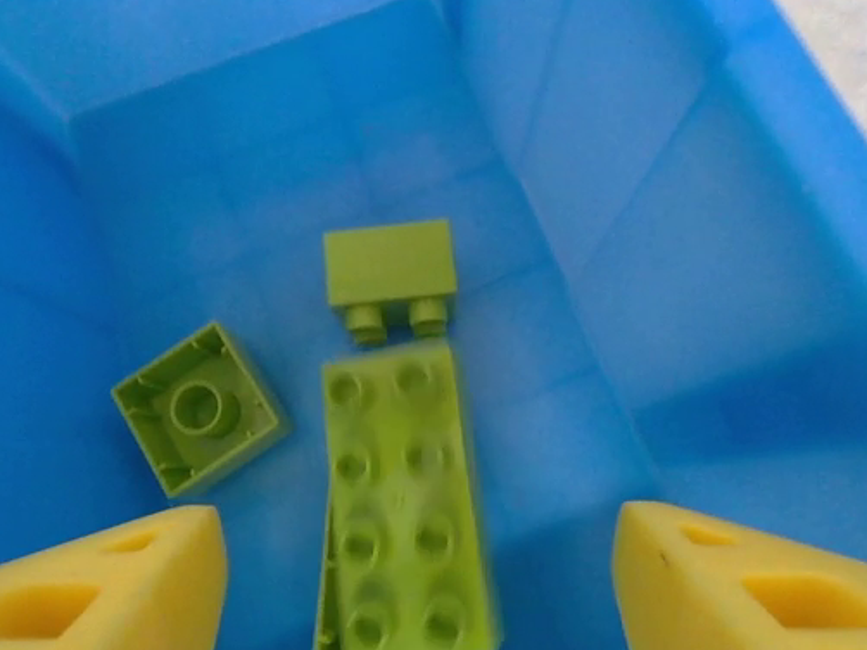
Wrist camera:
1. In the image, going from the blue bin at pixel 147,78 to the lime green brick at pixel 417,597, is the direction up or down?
down
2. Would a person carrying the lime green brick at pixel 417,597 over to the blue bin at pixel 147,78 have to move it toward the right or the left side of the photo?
left
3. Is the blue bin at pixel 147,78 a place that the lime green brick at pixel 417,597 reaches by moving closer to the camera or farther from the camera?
farther
